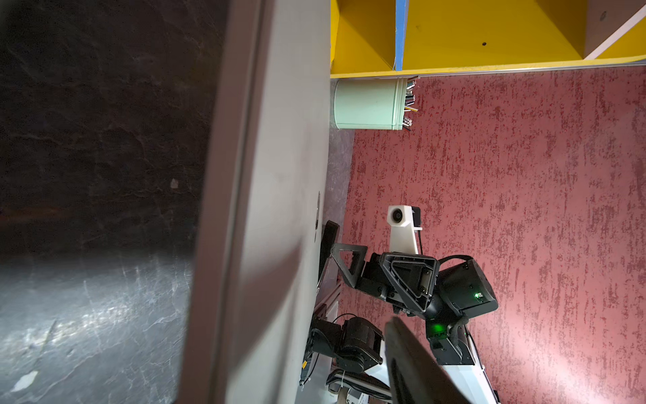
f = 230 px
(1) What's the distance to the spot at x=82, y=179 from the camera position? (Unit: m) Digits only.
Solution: 0.120
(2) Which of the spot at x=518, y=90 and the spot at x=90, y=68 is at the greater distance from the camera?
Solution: spot at x=518, y=90
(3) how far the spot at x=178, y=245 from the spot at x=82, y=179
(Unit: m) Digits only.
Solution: 0.076
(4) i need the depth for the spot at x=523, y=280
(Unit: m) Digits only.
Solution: 0.672
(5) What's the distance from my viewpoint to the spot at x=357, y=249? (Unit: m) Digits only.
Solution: 0.372
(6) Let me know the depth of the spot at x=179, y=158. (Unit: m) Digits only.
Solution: 0.172
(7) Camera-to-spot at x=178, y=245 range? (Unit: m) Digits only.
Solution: 0.180
